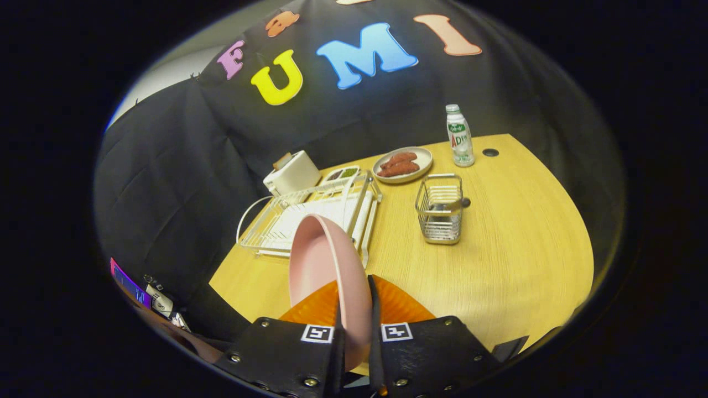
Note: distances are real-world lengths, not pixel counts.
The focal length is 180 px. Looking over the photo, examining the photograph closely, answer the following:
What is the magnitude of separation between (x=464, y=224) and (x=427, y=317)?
28.2cm

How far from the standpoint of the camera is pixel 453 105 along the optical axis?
340 mm

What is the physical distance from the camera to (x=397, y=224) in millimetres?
388

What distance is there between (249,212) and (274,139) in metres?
0.557

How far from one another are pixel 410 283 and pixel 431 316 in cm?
19.7

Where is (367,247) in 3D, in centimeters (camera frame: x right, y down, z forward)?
(1.6, 9.7, 36.4)

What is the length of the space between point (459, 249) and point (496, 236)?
0.077 meters

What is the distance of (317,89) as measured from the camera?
1.960ft

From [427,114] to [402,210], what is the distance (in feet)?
1.516

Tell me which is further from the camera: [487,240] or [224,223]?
[224,223]

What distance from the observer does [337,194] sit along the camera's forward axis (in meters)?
0.603

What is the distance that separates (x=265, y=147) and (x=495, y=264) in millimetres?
1123

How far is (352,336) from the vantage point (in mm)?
70

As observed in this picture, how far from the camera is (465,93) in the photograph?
1.461 ft

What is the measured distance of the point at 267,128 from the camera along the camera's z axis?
2.606 feet

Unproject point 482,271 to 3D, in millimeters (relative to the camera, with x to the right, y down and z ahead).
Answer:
(185, 113, 211)

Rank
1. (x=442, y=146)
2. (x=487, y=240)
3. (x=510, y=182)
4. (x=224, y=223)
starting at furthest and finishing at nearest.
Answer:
1. (x=224, y=223)
2. (x=442, y=146)
3. (x=510, y=182)
4. (x=487, y=240)

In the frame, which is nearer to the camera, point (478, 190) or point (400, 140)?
point (478, 190)

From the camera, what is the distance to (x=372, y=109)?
24.36 inches

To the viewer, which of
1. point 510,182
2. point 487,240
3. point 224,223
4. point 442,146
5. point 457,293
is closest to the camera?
point 457,293

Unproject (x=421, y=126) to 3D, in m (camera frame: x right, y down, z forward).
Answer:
(0.239, -0.357, 0.613)

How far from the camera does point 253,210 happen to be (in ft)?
3.398

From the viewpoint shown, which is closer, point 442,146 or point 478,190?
point 478,190
